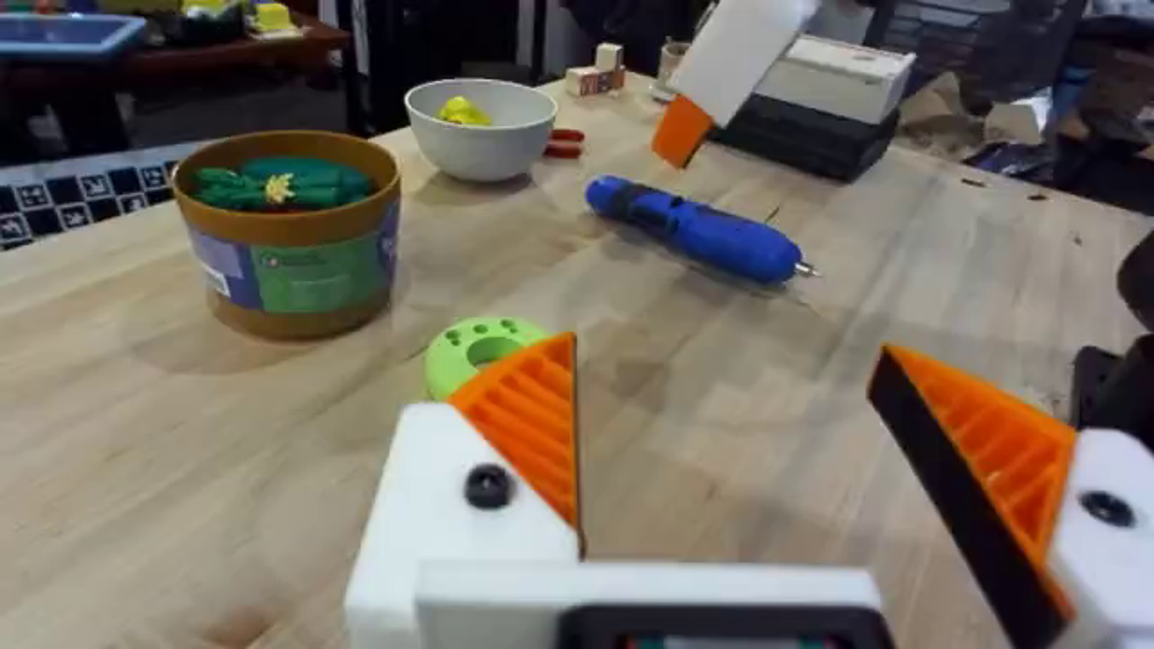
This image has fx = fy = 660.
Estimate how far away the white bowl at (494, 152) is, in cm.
63.1
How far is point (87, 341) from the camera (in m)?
0.423
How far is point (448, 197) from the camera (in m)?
0.639
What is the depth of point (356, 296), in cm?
43.9
